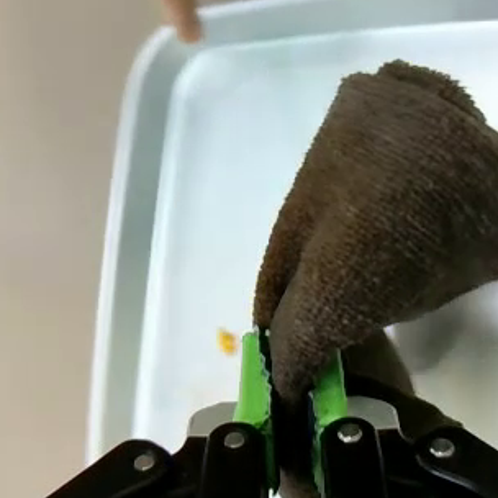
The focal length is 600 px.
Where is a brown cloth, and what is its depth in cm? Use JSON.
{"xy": [408, 210], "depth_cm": 11.3}
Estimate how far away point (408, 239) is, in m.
0.114
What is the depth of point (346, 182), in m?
0.119
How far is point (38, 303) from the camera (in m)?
0.432
